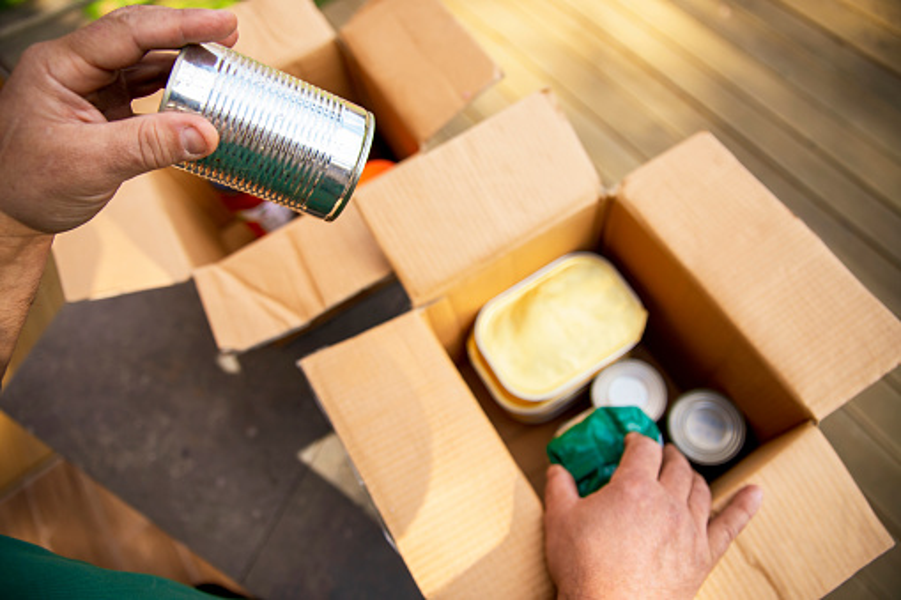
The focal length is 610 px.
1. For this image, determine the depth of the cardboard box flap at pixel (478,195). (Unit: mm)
The camera is 457mm from the cardboard box flap at pixel (478,195).
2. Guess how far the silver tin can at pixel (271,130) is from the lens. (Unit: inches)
13.6in, roughly.
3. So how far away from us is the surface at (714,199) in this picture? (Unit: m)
Around 0.441m.
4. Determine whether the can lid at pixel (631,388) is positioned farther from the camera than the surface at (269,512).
no
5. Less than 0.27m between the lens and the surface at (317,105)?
no
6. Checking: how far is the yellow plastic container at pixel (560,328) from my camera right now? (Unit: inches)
Its depth is about 19.9in.
